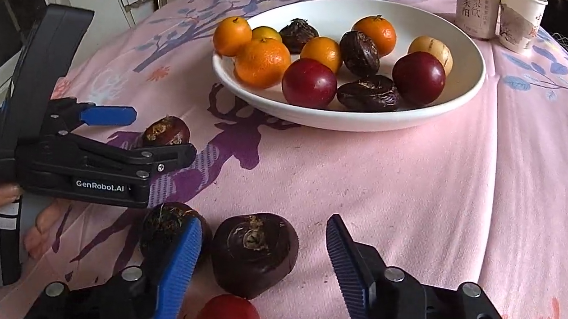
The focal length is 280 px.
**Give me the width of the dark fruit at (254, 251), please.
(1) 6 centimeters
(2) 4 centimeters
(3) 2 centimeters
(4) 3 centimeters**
(2) 4 centimeters

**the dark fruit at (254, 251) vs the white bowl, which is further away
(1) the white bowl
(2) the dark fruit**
(1) the white bowl

